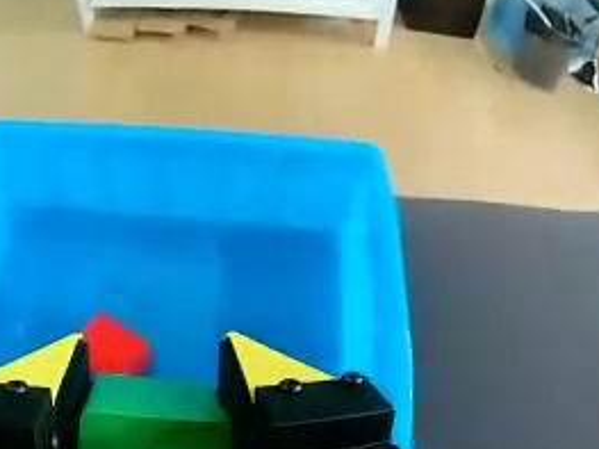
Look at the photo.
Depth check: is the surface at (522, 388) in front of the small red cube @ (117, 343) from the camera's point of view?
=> no
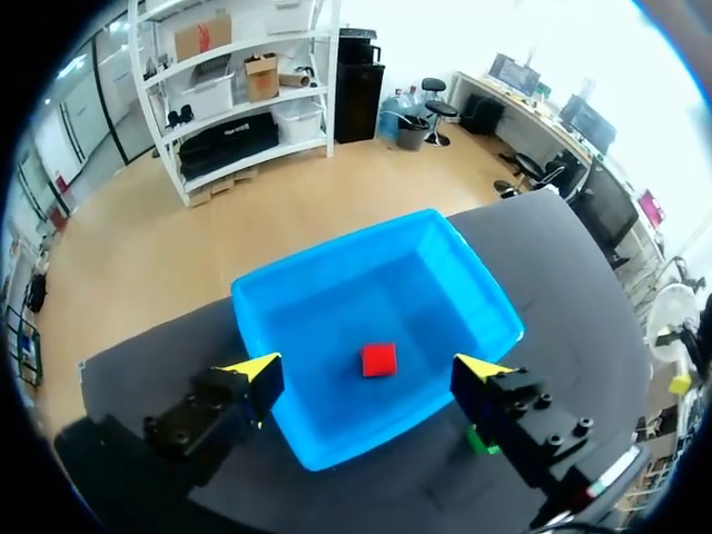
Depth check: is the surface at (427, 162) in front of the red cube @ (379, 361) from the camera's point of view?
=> no
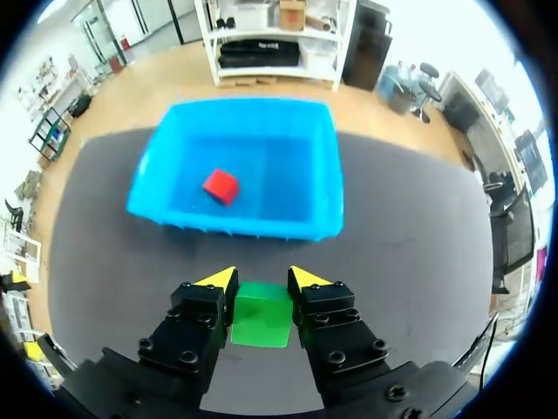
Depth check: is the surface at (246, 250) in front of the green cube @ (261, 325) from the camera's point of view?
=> no
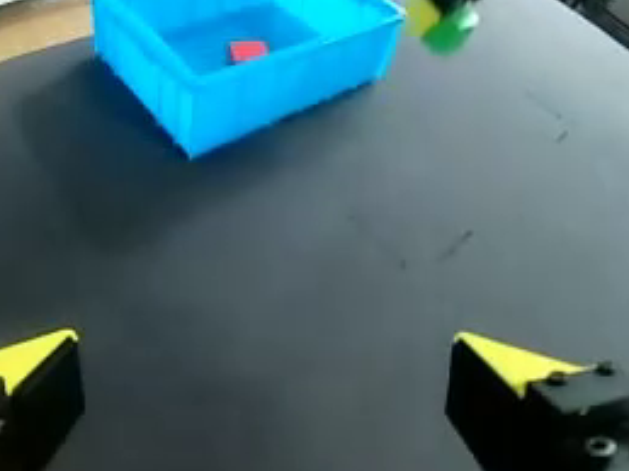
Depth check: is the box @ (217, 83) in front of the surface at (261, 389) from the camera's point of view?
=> no
